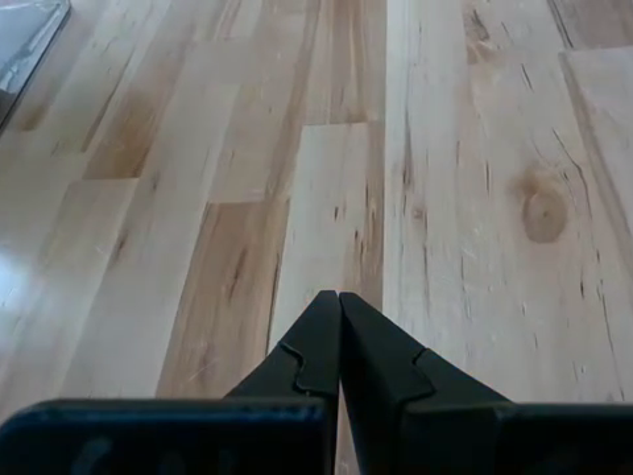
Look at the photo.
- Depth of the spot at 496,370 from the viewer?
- 0.152 m
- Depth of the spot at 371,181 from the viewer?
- 0.206 m
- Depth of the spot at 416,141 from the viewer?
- 0.214 m
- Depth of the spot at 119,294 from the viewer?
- 0.198 m
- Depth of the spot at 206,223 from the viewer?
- 0.211 m
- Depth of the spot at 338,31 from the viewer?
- 0.277 m
